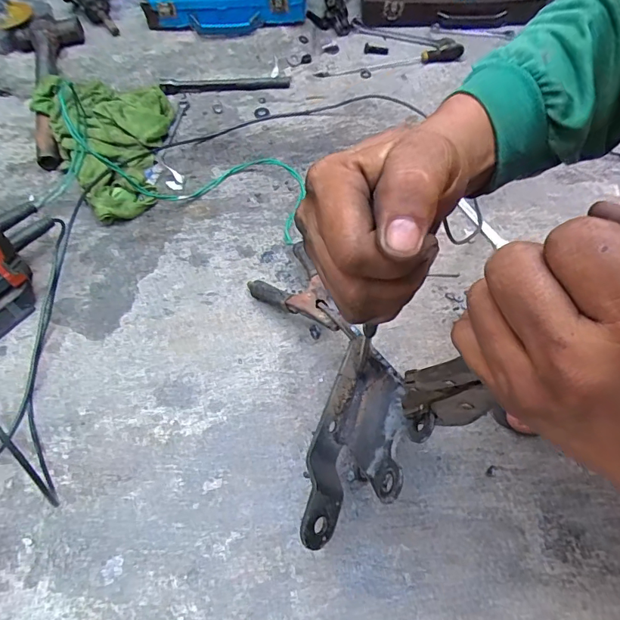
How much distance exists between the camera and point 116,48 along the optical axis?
36.20 inches

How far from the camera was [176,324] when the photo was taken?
581mm

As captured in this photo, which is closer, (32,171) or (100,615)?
(100,615)

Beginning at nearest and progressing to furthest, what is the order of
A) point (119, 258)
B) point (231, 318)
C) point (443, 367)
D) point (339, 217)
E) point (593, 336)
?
point (593, 336) < point (339, 217) < point (443, 367) < point (231, 318) < point (119, 258)

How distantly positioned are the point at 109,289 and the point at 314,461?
0.388 m

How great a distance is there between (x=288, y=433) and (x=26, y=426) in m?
0.297

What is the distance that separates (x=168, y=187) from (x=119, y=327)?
0.828 ft

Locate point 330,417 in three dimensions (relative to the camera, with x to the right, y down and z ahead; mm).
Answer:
(19, 96, 413)

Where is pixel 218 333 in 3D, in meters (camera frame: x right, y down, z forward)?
(-0.113, 0.029, 0.568)

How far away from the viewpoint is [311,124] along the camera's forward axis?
0.774 m

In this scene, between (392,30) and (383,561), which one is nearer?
(383,561)

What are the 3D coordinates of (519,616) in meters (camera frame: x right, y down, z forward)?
(0.182, 0.267, 0.402)

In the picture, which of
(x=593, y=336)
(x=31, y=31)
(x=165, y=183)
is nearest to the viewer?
(x=593, y=336)

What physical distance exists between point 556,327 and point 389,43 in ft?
2.977

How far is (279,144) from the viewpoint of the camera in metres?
0.750

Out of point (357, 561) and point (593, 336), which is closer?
point (593, 336)

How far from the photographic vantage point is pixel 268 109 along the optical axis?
2.636ft

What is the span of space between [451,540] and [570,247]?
368mm

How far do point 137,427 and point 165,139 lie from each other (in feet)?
1.627

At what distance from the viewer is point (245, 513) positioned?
458 millimetres

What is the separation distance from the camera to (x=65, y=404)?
1.757 feet

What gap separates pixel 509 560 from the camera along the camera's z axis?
42.4 centimetres

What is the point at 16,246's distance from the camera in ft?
2.009
